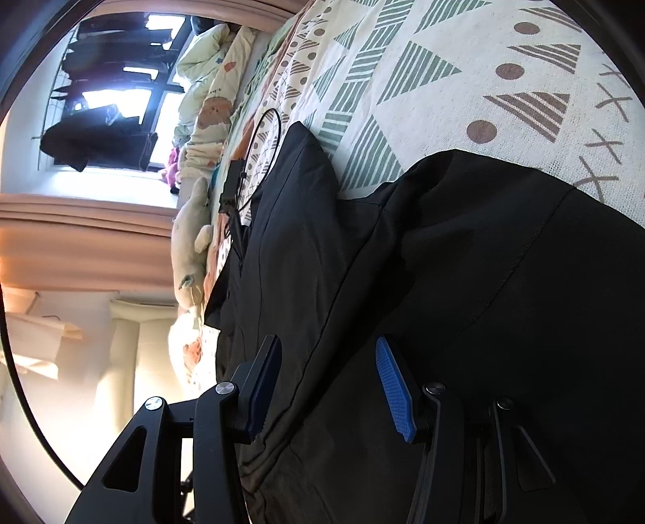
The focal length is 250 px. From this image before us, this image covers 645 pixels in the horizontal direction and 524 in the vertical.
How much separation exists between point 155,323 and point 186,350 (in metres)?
0.605

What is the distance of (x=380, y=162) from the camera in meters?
0.145

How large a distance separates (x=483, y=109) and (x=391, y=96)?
8.1cm

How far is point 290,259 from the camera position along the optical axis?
0.172 metres

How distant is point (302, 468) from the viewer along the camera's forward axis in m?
0.166

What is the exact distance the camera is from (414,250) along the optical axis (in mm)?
99

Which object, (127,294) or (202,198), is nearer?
(202,198)

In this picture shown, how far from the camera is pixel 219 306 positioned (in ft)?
1.471

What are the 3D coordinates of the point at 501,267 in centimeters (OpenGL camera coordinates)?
(6.1, 0.4, -7.1)

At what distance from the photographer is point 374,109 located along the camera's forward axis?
6.07 inches

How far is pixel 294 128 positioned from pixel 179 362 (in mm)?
1275

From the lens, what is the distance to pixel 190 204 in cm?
101.0

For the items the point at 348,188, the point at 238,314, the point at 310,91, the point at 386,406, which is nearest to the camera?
the point at 386,406

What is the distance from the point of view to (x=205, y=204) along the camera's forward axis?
3.459ft

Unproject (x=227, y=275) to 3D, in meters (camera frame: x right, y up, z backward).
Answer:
(-0.192, 0.005, -0.458)

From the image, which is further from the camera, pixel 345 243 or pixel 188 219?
pixel 188 219

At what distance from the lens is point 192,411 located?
2.67 inches

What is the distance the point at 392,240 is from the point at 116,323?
6.108 ft

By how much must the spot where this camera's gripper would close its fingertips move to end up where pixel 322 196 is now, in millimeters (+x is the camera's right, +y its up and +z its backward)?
(-3, 88, -21)

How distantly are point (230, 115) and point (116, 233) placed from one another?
931 millimetres

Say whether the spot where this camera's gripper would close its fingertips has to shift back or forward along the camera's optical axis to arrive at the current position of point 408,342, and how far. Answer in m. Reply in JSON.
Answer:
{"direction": "back", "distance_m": 0.024}

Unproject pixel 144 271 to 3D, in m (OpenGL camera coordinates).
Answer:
(-1.156, 0.041, -1.278)

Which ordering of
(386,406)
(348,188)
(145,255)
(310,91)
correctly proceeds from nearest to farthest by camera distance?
(386,406) < (348,188) < (310,91) < (145,255)

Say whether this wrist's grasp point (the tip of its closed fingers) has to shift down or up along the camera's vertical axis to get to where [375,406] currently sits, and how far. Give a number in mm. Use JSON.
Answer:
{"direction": "down", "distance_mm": 31}

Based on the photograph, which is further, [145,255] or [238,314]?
[145,255]

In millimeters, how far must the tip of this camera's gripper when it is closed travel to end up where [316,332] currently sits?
14

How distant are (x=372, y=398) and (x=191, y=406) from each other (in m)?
0.090
